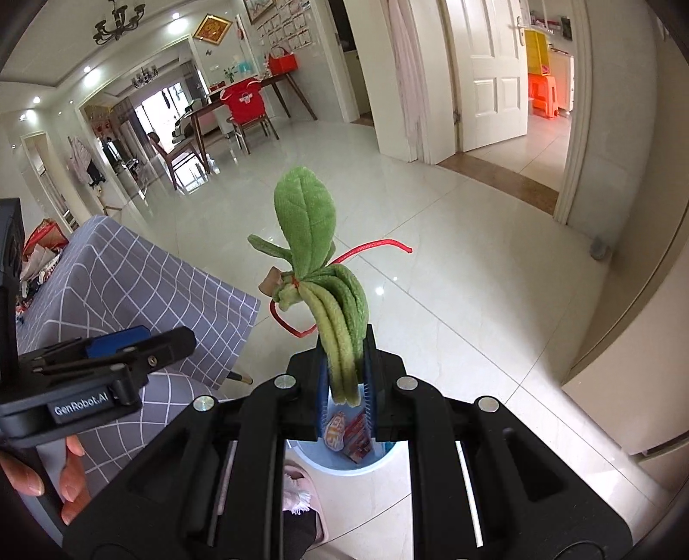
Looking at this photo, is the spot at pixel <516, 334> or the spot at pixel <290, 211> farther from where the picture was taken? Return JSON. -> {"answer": "spot at pixel <516, 334>"}
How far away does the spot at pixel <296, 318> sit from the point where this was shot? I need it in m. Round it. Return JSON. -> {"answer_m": 0.95}
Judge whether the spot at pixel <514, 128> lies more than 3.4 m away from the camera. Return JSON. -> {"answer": false}
